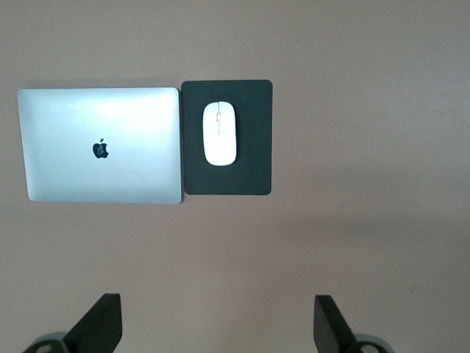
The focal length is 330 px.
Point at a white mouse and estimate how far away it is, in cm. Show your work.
Position in the image: (219, 114)
Edge pixels: (218, 102), (221, 165)
Size in the image = √((221 - 218)² + (165 - 102)²) = 63 px
Physical size ≈ 11.4 cm
Distance from the camera = focal length · physical size / size in the image = 330 · 11.4 / 63 = 59.7 cm
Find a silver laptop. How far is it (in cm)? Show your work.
Position in the image: (101, 145)
Edge pixels: (22, 147), (179, 145)
Size in the image = √((179 - 22)² + (147 - 145)²) = 157 px
Physical size ≈ 30.3 cm
Distance from the camera = focal length · physical size / size in the image = 330 · 30.3 / 157 = 63.7 cm
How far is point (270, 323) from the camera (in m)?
0.660
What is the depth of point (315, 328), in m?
0.155
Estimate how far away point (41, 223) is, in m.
0.648
